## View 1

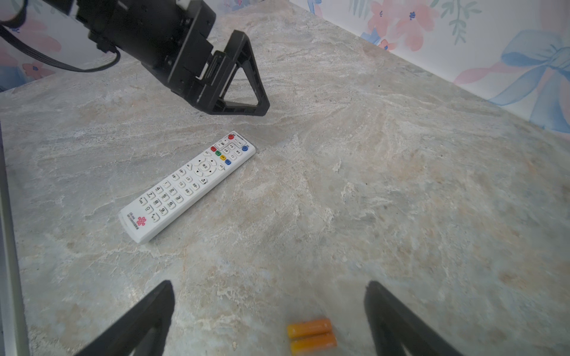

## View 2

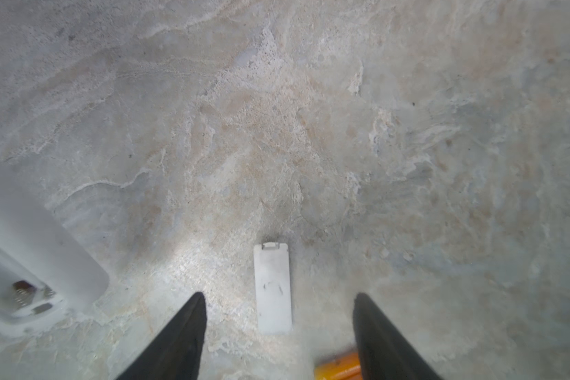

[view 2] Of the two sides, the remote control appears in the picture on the left.
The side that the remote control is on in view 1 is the left.
